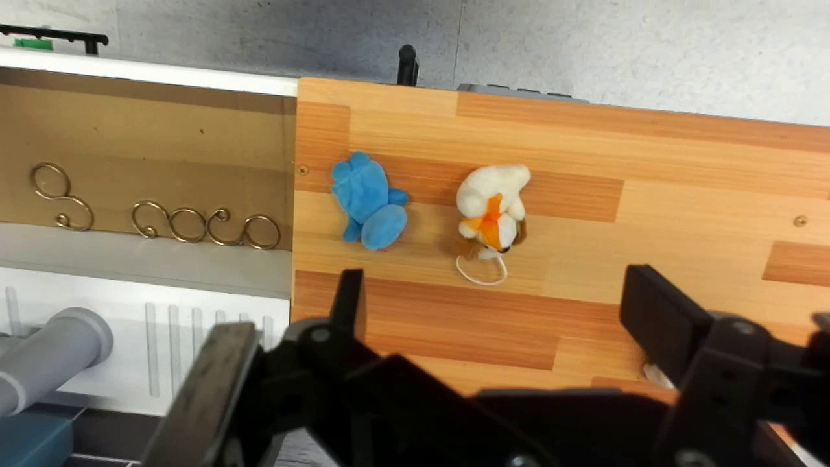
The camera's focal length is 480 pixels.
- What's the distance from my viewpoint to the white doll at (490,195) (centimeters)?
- Close to 33.4 cm.
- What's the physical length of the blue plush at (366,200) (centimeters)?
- About 7.0 cm, I think.
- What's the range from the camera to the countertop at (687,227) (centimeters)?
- Depth: 35.3 cm.
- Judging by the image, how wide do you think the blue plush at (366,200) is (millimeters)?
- About 46 mm, judging by the image.
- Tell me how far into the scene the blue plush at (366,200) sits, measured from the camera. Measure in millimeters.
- Around 323 mm.
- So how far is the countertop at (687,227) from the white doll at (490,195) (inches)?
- Approximately 5.9 in.
